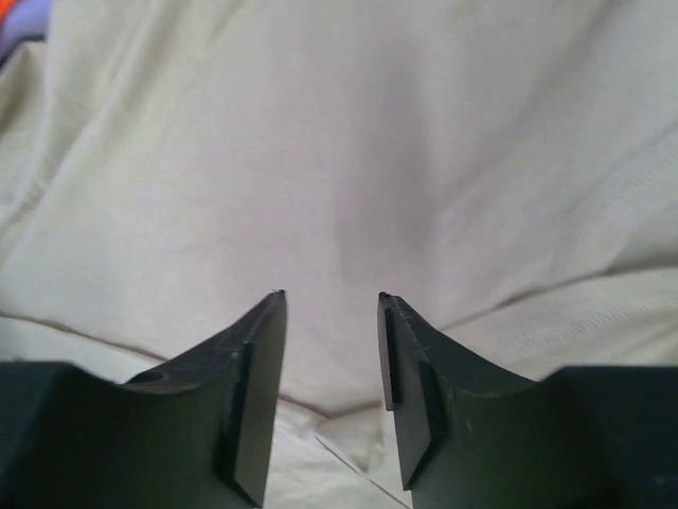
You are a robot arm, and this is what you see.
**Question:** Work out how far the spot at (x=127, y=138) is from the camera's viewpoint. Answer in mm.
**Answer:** Approx. 245 millimetres

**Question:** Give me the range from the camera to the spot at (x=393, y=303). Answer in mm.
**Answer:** Approx. 127 millimetres

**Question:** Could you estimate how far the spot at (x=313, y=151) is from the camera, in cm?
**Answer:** Approx. 20.7 centimetres

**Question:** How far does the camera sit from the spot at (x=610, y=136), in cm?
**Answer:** Approx. 16.4 centimetres

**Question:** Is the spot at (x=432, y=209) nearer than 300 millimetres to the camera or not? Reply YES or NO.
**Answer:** YES

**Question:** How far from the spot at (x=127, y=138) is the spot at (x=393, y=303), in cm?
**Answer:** Approx. 20.3 centimetres

